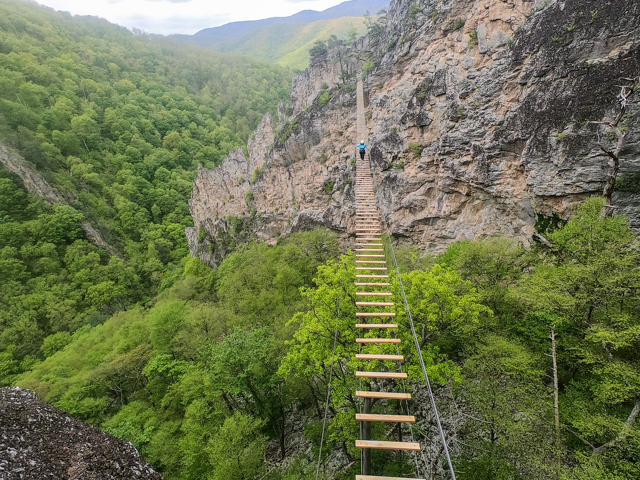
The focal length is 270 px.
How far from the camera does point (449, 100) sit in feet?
57.8

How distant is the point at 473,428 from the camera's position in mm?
9961

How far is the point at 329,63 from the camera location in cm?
3581

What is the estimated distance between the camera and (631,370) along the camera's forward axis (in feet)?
20.9

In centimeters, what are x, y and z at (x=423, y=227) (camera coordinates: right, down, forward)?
(736, -91, 1938)

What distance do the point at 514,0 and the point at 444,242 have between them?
1471cm

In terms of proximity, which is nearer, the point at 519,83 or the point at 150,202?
the point at 519,83

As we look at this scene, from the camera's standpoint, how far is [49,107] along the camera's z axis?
61469 mm

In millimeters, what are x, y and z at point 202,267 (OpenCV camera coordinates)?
(-17650, 4189, 41031)

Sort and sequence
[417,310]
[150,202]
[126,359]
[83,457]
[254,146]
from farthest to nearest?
1. [150,202]
2. [254,146]
3. [126,359]
4. [417,310]
5. [83,457]

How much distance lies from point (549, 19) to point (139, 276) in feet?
192

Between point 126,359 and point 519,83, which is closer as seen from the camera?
point 519,83

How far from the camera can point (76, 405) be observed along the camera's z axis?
56.2ft

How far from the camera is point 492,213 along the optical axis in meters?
15.5

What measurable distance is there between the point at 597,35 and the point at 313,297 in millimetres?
15954

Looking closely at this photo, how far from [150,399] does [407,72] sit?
32.3m

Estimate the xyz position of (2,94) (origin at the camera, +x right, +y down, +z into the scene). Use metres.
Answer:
(-64.53, -29.50, 55.31)

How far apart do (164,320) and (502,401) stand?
68.6 feet

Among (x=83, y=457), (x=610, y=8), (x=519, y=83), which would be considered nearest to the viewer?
(x=83, y=457)

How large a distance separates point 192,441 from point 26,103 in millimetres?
80996

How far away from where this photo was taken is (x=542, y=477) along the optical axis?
679cm

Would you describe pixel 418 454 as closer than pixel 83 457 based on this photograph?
No

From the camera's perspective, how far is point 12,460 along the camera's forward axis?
586 cm
